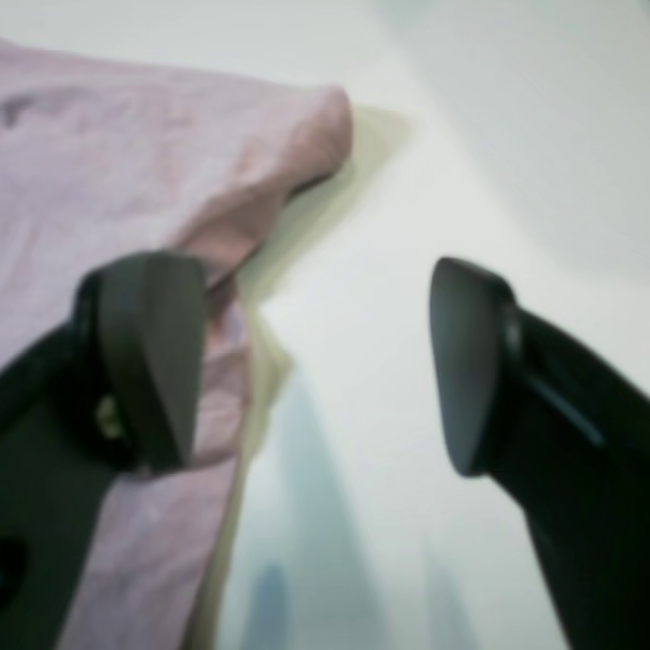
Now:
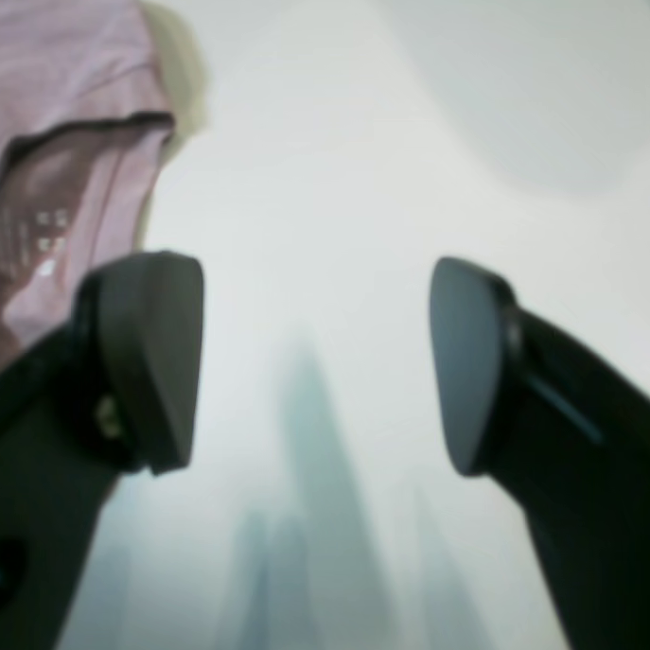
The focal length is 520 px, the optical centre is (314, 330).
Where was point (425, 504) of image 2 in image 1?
[494, 586]
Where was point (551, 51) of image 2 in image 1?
[604, 134]
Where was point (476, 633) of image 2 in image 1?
out of view
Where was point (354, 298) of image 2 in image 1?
[416, 375]
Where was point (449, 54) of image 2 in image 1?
[503, 137]
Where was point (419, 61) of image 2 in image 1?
[474, 144]
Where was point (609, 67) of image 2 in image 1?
out of view
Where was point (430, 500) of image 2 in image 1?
[500, 581]
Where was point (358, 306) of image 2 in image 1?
[420, 382]
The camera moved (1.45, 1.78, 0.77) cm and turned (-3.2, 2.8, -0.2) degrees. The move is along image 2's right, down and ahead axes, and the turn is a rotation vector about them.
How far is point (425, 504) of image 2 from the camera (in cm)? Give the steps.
Same point in image 1: (494, 586)
Lens distortion: small
With the camera's turn undone = (494, 586) rotated by (3.2, -2.8, 0.2) degrees = (461, 548)
Disparity in y = 548 - 504 = 44 px
Pixels from centre = 548 - 330 = 218 px
Depth = (focal length × move down - pixels from centre × move ahead) / disparity = (520 × 1.78 - 218 × 0.77) / 44 = (925.6 - 167.86) / 44 = 757.74 / 44 = 17.2 cm
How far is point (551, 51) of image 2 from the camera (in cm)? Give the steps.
Same point in image 1: (604, 134)
Lens distortion: small
With the camera's turn undone = (604, 134) rotated by (3.2, -2.8, 0.2) degrees = (578, 107)
Disparity in y = 107 - 51 = 56 px
Pixels from centre = 107 - 330 = -223 px
Depth = (focal length × move down - pixels from centre × move ahead) / disparity = (520 × 1.78 - (-223) × 0.77) / 56 = (925.6 - (-171.71)) / 56 = 1097.31 / 56 = 19.6 cm
